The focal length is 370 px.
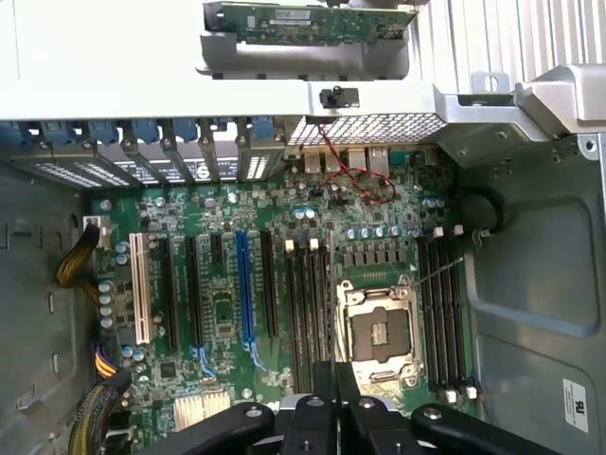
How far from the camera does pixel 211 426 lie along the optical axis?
86mm

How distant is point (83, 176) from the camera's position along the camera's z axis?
247 mm

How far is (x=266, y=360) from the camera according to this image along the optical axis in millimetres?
316

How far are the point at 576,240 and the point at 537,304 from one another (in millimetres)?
61

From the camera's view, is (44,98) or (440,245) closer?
(44,98)

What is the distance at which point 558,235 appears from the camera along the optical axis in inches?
9.94

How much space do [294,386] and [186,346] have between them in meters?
0.097

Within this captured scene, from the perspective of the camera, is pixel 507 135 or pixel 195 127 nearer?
pixel 195 127

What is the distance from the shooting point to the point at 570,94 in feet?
0.677

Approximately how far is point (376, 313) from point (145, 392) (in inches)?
8.02

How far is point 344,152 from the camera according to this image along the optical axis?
316 mm

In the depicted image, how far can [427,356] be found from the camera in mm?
341

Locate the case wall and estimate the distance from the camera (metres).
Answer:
(540, 246), 0.268 metres

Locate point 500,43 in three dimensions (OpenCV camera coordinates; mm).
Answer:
(212, -202, 394)

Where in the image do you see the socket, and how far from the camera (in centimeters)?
(379, 330), 33.4 centimeters

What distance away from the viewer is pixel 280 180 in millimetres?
325

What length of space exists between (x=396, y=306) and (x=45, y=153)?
0.926ft

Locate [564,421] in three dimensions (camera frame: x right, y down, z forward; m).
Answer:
(0.181, 0.131, 0.254)

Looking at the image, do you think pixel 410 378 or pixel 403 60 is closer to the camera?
pixel 410 378
